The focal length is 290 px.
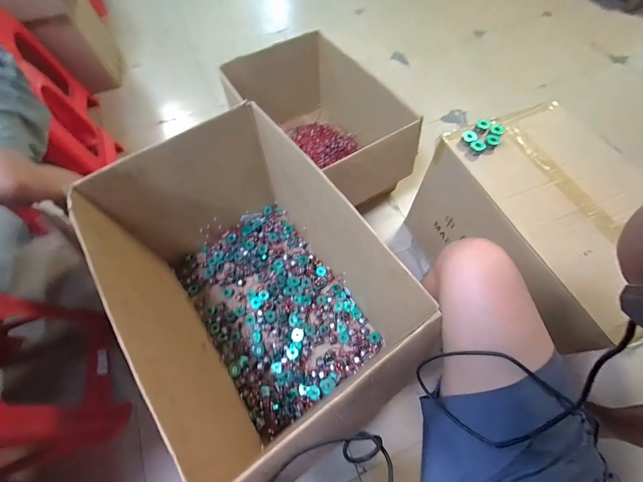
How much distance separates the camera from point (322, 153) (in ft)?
3.644

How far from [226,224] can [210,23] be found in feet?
5.292

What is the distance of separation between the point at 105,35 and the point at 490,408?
2038 mm

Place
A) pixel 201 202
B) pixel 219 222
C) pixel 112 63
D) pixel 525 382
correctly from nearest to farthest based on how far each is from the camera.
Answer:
1. pixel 525 382
2. pixel 201 202
3. pixel 219 222
4. pixel 112 63

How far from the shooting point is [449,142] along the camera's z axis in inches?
27.30

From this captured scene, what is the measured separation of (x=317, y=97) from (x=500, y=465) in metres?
1.284

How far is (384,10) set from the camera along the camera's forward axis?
1.866m

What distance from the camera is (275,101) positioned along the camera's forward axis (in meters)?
1.155

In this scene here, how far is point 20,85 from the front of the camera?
681 millimetres

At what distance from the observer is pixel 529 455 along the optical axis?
1.156 ft

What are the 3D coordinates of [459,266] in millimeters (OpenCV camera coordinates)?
(207, 39, 430)

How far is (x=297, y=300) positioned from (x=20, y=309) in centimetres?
67.1

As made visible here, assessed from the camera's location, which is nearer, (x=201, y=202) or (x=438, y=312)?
(x=438, y=312)

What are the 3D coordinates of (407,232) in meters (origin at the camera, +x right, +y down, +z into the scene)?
(0.311, -0.029, 1.036)

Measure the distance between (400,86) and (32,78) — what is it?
56.56 inches

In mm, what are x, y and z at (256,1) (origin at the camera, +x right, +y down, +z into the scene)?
(-413, -1531, 1839)

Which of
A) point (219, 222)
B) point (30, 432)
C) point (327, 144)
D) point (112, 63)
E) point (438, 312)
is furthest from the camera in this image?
point (112, 63)

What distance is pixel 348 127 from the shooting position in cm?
118.9

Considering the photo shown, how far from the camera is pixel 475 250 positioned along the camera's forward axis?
427 mm

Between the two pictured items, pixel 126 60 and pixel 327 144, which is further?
pixel 126 60

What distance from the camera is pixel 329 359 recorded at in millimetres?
824

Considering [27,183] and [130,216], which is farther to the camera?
[130,216]

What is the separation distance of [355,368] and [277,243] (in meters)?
0.466
